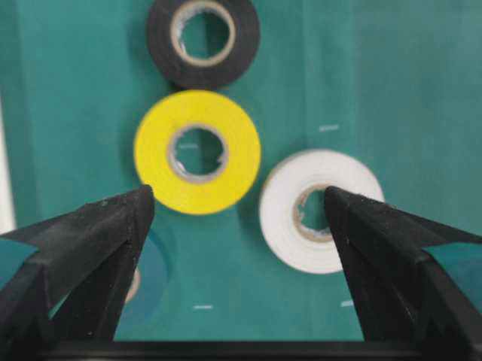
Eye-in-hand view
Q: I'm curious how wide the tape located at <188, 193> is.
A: 0.076 meters.
